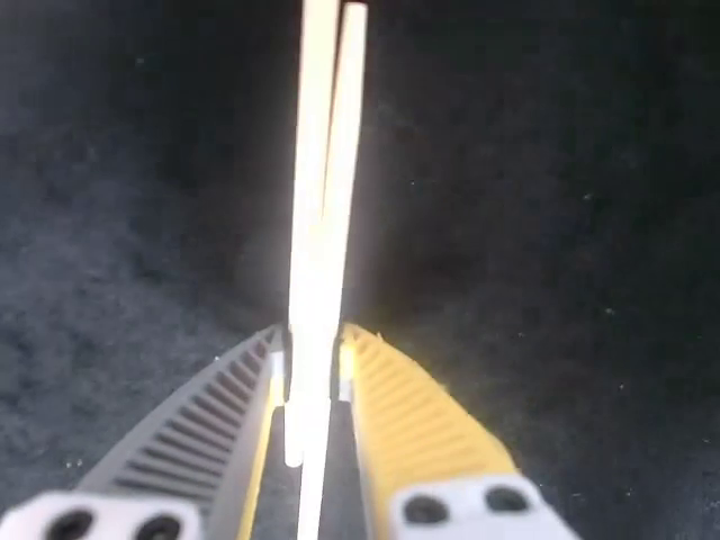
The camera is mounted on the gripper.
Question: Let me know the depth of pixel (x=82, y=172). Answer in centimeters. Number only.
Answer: 10

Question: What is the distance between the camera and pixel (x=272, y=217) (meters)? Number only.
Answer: 0.11

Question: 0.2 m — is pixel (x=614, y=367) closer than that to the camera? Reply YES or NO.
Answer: YES.

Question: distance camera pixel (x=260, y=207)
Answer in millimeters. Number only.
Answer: 107

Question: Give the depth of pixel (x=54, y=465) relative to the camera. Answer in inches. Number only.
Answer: 5

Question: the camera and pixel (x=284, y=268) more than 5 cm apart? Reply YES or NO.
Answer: YES.

